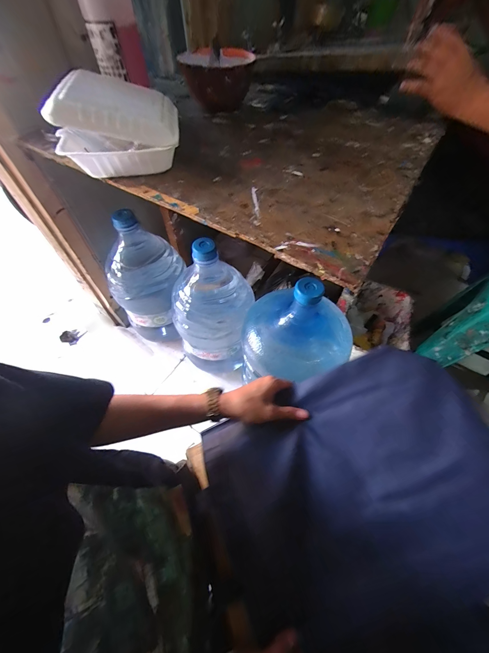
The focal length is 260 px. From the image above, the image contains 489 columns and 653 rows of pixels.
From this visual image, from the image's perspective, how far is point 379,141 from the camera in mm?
528

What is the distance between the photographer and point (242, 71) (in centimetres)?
57.0

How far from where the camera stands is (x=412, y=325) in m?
0.979

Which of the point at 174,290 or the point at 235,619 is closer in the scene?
the point at 235,619

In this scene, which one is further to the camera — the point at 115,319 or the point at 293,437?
the point at 115,319

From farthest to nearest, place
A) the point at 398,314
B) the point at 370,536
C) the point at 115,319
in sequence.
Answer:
the point at 115,319
the point at 398,314
the point at 370,536

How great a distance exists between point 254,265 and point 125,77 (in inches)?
25.21

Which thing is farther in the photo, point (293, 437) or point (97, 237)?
point (97, 237)

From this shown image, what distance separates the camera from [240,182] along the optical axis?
0.440 m

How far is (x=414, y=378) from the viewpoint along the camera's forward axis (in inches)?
14.82

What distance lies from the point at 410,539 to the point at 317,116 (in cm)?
81.0

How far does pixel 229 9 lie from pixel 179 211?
0.833 metres

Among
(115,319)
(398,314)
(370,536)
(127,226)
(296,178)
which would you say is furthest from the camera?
(115,319)

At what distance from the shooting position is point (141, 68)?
52.6cm

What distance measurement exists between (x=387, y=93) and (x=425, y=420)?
843 millimetres

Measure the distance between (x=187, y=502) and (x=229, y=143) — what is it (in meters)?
0.652

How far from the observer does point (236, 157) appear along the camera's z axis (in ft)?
1.622

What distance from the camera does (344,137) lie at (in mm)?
542

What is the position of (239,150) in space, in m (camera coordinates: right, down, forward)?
(-0.009, -0.345, 0.506)

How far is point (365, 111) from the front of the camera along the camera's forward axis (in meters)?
0.629

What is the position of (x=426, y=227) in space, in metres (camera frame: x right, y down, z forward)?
(0.538, -0.291, 0.764)

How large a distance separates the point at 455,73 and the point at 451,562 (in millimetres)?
843

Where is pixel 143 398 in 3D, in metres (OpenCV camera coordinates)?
(-0.158, 0.114, 0.407)
